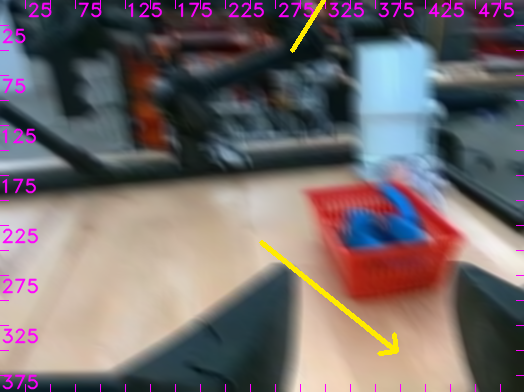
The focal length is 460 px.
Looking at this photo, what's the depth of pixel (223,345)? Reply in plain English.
Looks like 6.8cm.
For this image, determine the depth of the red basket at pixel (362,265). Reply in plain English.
I'd estimate 38.4cm.
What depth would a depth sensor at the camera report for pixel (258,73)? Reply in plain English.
Approximately 76.8cm.
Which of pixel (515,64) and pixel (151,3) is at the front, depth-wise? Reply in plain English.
Pixel (151,3) sits closer.
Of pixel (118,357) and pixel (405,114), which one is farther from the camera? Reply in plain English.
Pixel (405,114) lies farther out.
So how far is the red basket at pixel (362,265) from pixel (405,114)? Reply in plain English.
31.3cm
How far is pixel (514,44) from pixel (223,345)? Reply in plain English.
Best guess: 400.9cm.
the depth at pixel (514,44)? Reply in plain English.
I'd say 334.7cm.
